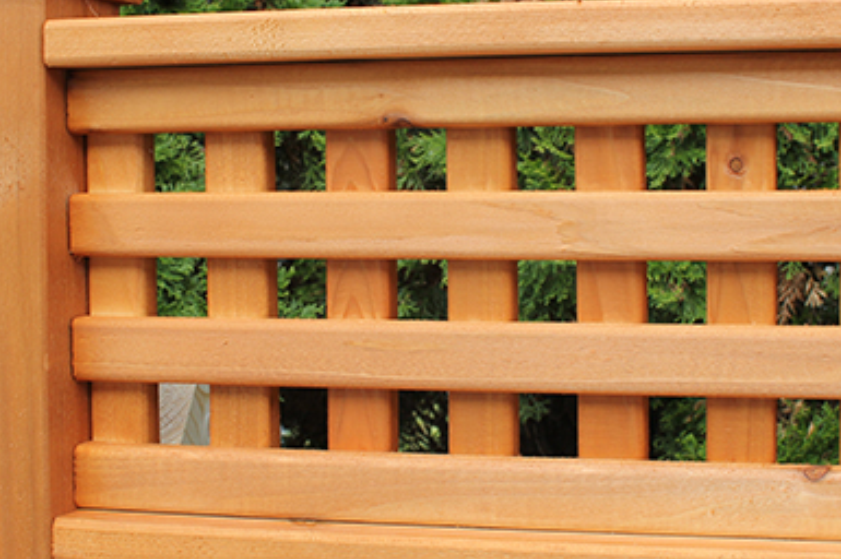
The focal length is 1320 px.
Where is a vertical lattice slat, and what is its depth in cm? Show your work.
Position in the image: (743, 291)
Opposite edges: (739, 125), (743, 457)
Size in the image = √((743 − 739)² + (457 − 125)²) = 332 px
Physical size ≈ 19.7 cm
Distance = focal length × physical size ÷ size in the image = 1320 × 19.7 ÷ 332 = 78.3 cm
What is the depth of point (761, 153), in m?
0.78
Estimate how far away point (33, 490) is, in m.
0.81
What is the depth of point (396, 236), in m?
0.79
